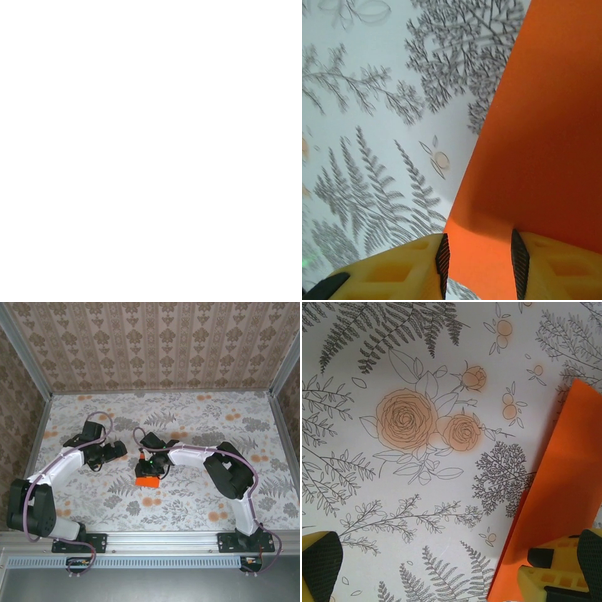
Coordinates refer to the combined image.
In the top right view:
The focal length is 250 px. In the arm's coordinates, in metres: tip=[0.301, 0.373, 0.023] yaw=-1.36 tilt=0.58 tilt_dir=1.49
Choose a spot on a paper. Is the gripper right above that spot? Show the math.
Paper: at (589, 125)
Going straight down, the gripper lands at: (489, 234)
Error right in the image ≈ 0.033 m
Error up in the image ≈ 0.047 m
Image right, in the arm's axes = (cos(yaw), sin(yaw)) = (cos(-1.36), sin(-1.36)) = (0.209, -0.978)
Image up, in the arm's axes = (-sin(yaw), cos(yaw)) = (0.978, 0.209)
Move = error right · image right + error up · image up = 0.033 · (0.209, -0.978) + 0.047 · (0.978, 0.209) = (0.053, -0.022) m
Goal = tip + move = (0.301, 0.373) + (0.053, -0.022) = (0.354, 0.351) m
Distance to move = √(0.053² + (-0.022)²) = 0.057 m
Lined up (within 0.02 m)? 0.057 ≥ 0.02, so no
